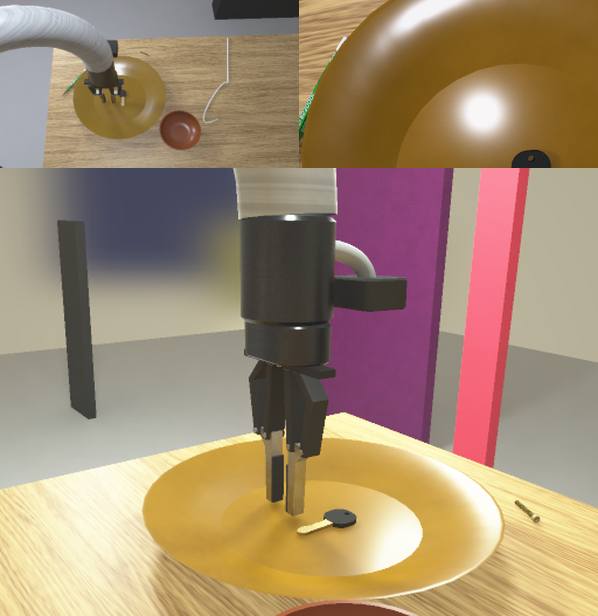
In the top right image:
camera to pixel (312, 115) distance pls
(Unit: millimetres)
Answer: Around 139 millimetres.
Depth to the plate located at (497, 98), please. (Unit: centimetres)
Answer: It's roughly 14.9 centimetres from the lens.
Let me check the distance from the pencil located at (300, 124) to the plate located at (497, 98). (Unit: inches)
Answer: About 5.0 inches, straight-line.
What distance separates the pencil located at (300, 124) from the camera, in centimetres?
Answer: Somewhere near 15.7 centimetres.
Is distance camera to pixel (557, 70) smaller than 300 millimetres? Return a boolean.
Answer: True
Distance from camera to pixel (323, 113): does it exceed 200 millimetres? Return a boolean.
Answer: False
